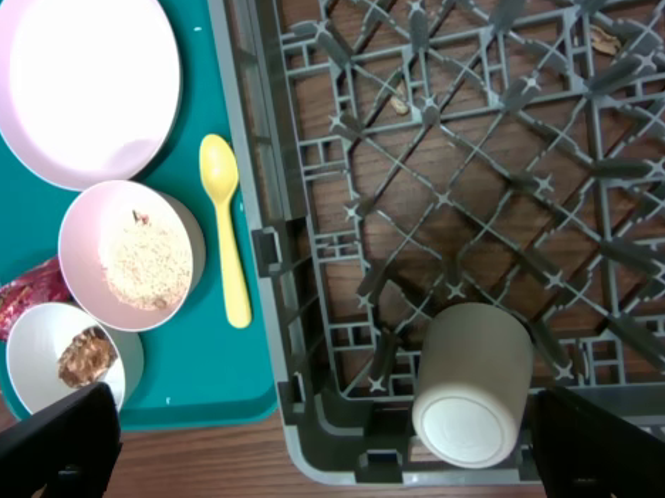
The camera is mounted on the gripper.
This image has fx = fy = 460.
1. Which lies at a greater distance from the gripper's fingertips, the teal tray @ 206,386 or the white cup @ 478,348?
teal tray
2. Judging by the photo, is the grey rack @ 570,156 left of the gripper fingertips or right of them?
right
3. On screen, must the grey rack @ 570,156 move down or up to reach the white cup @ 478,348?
down
